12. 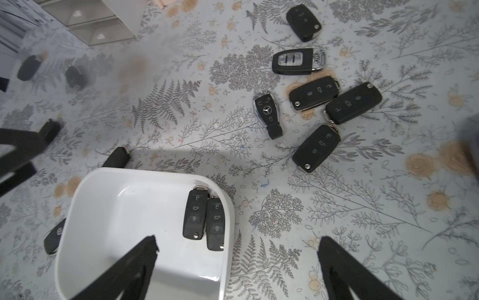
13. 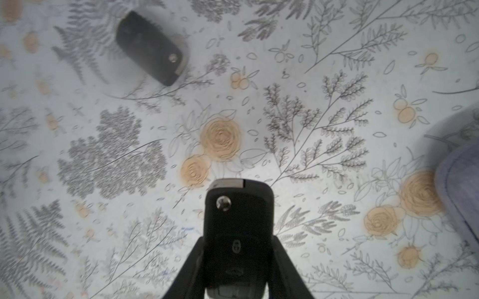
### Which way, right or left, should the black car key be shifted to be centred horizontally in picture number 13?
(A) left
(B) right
B

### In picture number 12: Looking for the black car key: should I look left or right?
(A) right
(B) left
A

